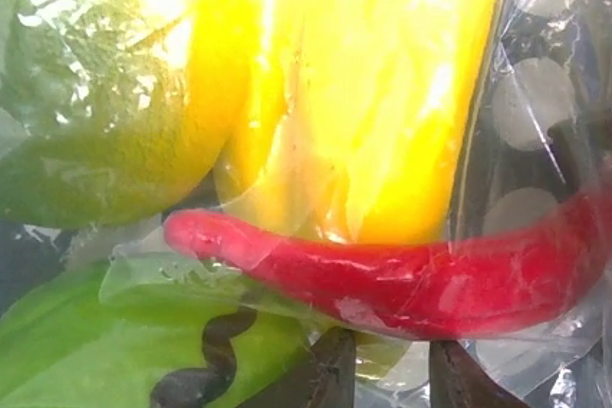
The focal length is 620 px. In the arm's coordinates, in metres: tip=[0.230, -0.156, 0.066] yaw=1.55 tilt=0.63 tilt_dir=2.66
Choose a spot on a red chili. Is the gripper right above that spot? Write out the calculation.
Red chili: at (479, 288)
Going straight down, the gripper lands at: (388, 342)
Error right in the picture: about 0.012 m
Error up in the picture: about 0.020 m
Picture right, in the arm's axes = (cos(yaw), sin(yaw)) = (cos(1.55), sin(1.55)) = (0.021, 1.000)
Picture up, in the arm's axes = (-sin(yaw), cos(yaw)) = (-1.000, 0.021)
Move = error right * picture right + error up * picture up = 0.012 * (0.021, 1.000) + 0.020 * (-1.000, 0.021) = (-0.020, 0.012) m
New position = tip + move = (0.230, -0.156) + (-0.020, 0.012) = (0.210, -0.144) m
Distance to move = sqrt((-0.020)^2 + 0.012^2) = 0.023 m
Lined up (within 0.02 m)? 0.023 >= 0.02, so no
